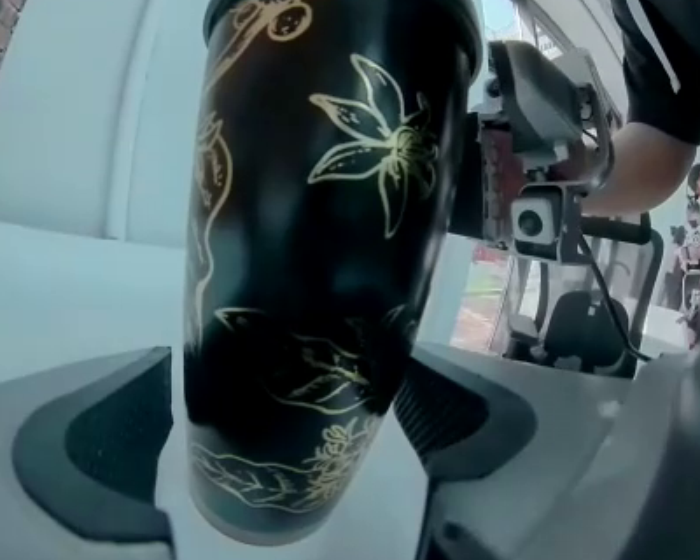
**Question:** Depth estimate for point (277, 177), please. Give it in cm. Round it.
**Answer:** 6

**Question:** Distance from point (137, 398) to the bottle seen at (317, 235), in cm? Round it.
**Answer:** 8

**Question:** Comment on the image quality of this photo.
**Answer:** The image is slightly soft, with a cool bluish tint and wide-angle distortion.

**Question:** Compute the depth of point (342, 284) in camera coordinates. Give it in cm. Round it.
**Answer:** 7

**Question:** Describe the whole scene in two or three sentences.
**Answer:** A dark tumbler decorated with gold line drawings of flowers and leaves stands between the two dark-padded fingers of a gripper. Behind it on the right are a mechanical device with a small camera, part of a person's arm, and a dark chair. The surfaces on the left are pale and plain.

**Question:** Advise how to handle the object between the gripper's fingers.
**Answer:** Grip it gently but firmly around its sides and keep it upright in case it holds liquid.

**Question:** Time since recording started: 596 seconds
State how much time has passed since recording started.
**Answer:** 596 seconds

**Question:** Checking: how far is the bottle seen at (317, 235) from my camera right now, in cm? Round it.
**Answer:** 7

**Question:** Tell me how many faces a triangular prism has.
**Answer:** A triangular prism has five faces.

